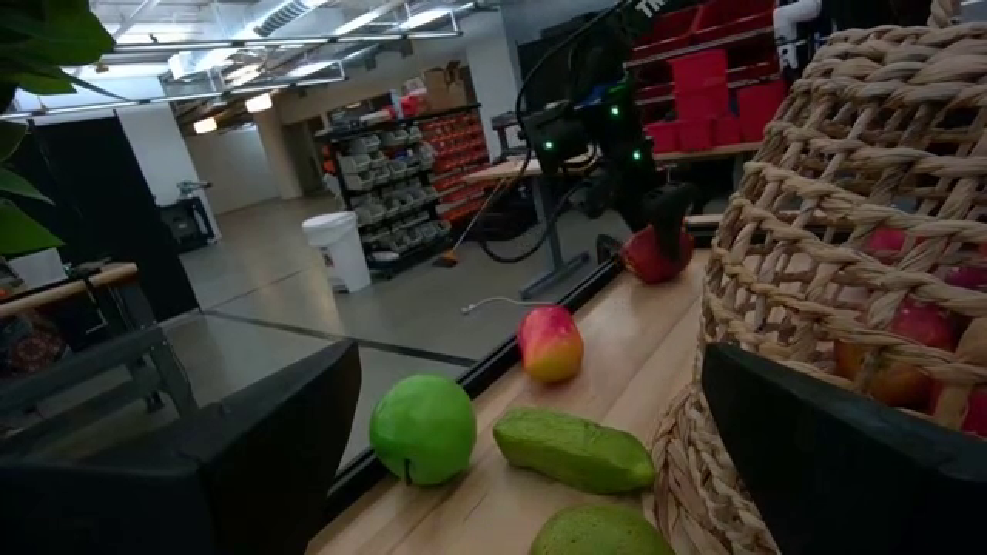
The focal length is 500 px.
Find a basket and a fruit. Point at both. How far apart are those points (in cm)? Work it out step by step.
Basket: at (875, 139), depth: about 19.0 cm
Fruit: at (423, 421), depth: about 37.1 cm
Offset in the image plane: about 25.6 cm
Depth offset = 37.1 - 19.0 = 18.1 cm
Total distance = sqrt(offset in the image plane^2 + depth offset^2) = sqrt(25.6^2 + 18.1^2) = 31.4 cm
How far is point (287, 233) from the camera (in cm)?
538.7
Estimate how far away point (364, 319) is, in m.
3.275
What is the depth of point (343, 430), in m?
0.096
